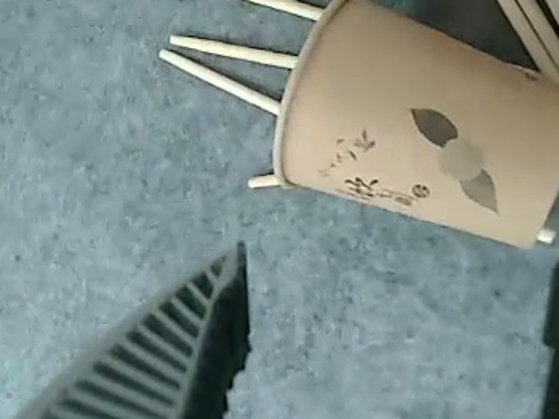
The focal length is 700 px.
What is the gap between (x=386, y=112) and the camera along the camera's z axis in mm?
216

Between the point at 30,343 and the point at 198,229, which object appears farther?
the point at 30,343

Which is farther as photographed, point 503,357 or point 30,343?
point 30,343

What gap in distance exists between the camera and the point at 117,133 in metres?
0.346

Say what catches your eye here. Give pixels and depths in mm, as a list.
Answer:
- tipped paper cup [438, 140]: 211 mm

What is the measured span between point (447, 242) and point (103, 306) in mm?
174

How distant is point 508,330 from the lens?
265 mm

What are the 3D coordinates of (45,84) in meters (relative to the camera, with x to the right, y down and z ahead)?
(-0.120, -0.065, 0.367)

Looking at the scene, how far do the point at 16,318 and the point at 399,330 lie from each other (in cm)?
20.8

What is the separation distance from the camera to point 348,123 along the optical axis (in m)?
0.220

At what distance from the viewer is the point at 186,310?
0.109 m

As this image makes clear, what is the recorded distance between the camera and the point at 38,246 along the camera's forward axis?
37.2 centimetres

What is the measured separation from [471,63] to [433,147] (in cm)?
3.5

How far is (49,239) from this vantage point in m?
0.368

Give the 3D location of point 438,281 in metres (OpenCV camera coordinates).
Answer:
(0.062, 0.028, 0.276)

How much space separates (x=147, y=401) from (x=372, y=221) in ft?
0.665

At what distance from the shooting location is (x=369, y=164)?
0.219 meters

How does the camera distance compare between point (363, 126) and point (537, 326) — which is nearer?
point (363, 126)
